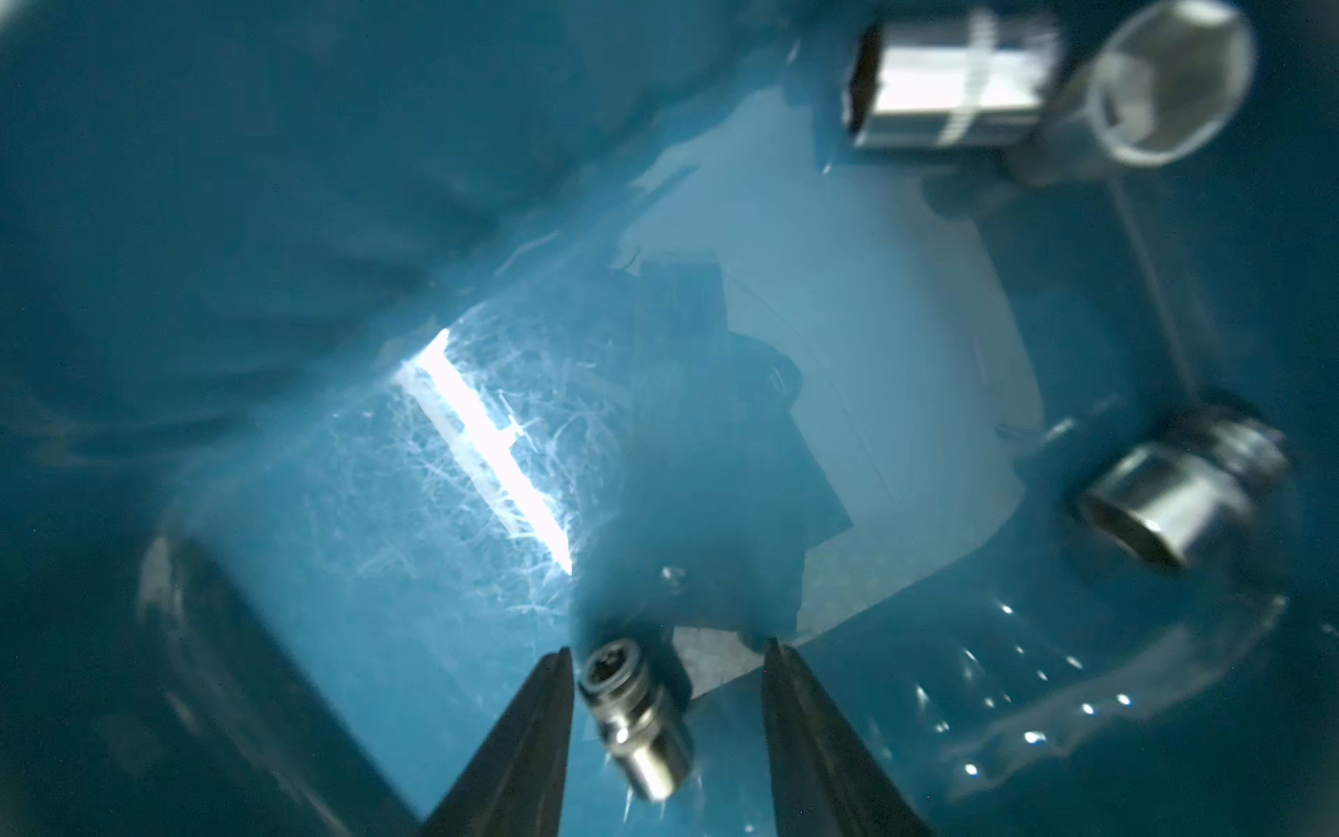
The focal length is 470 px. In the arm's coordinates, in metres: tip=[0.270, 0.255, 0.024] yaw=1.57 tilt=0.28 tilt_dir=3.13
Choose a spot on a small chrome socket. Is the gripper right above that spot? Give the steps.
Small chrome socket: at (634, 717)
Where the gripper would land: (665, 641)
Gap right in the image ≈ -0.006 m
Gap up in the image ≈ -0.008 m
Image right, in the arm's axes = (cos(yaw), sin(yaw)) = (cos(1.57), sin(1.57)) = (0.001, 1.000)
Image up, in the arm's axes = (-sin(yaw), cos(yaw)) = (-1.000, 0.001)
Move = gap right × image right + gap up × image up = -0.006 × (0.001, 1.000) + (-0.008) × (-1.000, 0.001) = (0.008, -0.006) m
Goal = tip + move = (0.270, 0.255) + (0.008, -0.006) = (0.278, 0.249) m
Length of the move = √(0.008² + (-0.006)²) = 0.010 m
Lined up (within 0.02 m)? 0.010 < 0.02, so yes
